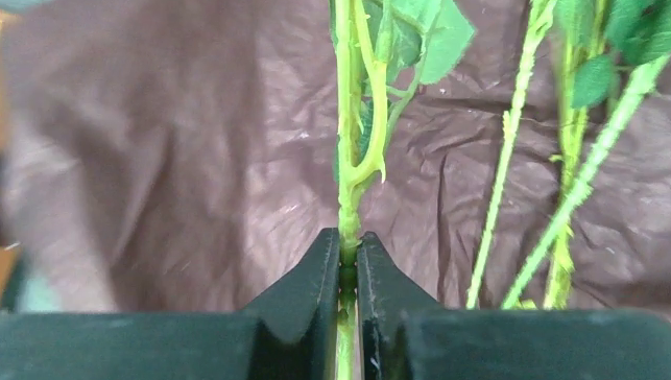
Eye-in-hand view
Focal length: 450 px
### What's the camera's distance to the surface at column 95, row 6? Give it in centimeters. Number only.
21.2

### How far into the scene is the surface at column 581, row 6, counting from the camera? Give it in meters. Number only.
0.209

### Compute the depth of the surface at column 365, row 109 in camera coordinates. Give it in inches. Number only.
4.7

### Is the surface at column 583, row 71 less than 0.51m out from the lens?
yes

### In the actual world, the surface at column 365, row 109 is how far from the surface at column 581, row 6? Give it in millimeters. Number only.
156

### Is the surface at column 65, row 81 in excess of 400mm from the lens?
no

